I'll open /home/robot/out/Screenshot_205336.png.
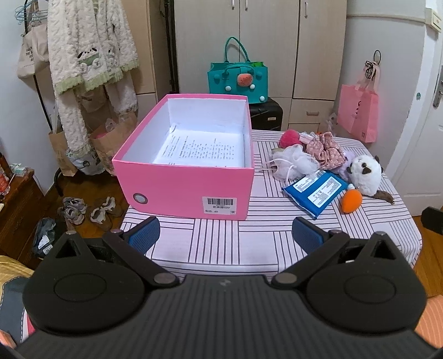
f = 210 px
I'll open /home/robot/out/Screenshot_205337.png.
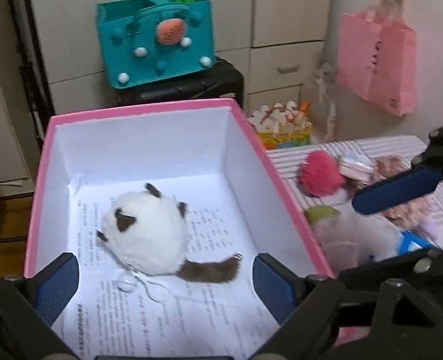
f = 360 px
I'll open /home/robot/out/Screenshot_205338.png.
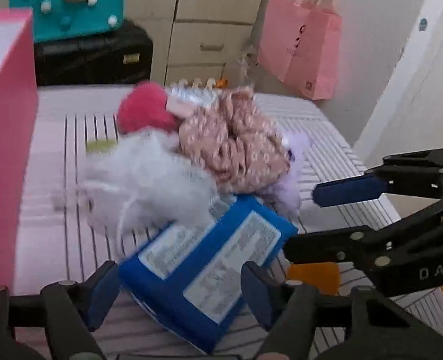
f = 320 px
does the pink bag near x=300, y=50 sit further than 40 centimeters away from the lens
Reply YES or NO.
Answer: YES
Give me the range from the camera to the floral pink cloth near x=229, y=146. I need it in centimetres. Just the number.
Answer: 24.2
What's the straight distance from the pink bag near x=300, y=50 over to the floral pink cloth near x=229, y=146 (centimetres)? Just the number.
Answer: 78.3
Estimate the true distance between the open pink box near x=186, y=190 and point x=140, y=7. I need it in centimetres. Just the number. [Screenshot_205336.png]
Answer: 119.6
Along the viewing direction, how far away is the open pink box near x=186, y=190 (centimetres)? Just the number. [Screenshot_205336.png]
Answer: 28.7
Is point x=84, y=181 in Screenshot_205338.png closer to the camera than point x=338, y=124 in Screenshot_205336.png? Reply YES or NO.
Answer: YES
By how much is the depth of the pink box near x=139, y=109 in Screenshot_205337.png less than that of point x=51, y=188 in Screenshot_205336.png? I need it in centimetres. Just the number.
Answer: 75.1
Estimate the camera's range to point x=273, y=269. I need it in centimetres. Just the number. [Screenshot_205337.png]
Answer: 13.1
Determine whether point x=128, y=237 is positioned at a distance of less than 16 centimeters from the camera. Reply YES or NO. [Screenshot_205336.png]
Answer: YES
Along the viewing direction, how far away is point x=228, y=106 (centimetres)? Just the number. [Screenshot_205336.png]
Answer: 49.1
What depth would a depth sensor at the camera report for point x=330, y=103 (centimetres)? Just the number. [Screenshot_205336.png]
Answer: 125.9
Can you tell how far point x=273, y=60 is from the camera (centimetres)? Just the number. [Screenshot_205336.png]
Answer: 105.6
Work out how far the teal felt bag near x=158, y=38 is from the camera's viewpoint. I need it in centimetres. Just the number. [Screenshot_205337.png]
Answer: 81.2
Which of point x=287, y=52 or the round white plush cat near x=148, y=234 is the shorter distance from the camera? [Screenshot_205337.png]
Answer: round white plush cat near x=148, y=234
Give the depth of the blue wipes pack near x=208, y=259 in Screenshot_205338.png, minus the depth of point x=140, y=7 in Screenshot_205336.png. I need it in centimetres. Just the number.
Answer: -63.1
